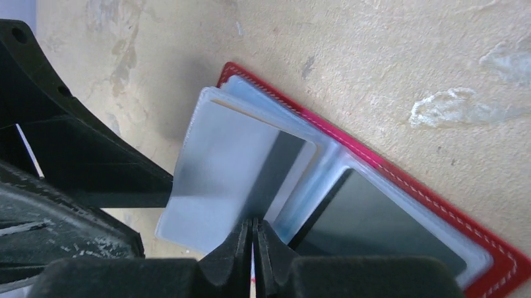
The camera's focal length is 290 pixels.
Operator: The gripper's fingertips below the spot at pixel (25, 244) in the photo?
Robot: no
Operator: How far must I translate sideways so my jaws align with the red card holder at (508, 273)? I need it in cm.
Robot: right by 8.7 centimeters
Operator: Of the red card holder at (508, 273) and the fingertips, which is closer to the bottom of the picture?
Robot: the red card holder at (508, 273)
